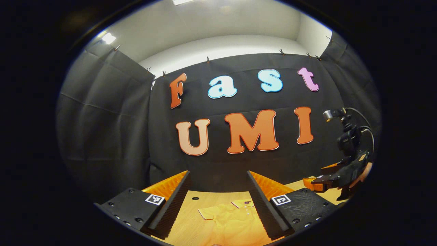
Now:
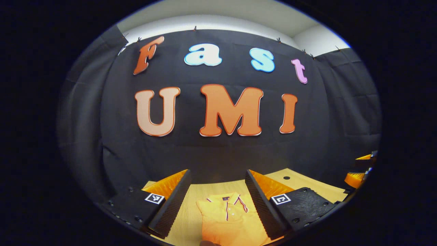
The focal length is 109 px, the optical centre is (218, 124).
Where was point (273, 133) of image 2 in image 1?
[291, 146]
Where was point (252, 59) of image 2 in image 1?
[262, 82]
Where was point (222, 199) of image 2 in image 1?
[244, 203]
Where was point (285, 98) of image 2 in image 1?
[298, 111]
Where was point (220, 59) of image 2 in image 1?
[235, 89]
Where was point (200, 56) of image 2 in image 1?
[220, 89]
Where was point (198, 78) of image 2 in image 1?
[222, 109]
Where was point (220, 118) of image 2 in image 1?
[242, 138]
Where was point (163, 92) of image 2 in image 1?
[197, 123]
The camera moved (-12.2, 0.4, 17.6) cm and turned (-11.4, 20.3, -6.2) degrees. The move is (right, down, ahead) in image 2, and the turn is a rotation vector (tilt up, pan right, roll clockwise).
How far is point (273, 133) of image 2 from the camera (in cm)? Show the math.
Match in image 1: (291, 146)
Lens distortion: too large to triangulate
Depth ~ 71.2 cm
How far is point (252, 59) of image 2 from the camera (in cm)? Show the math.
Match in image 1: (262, 82)
Lens distortion: too large to triangulate
Depth ~ 63.3 cm
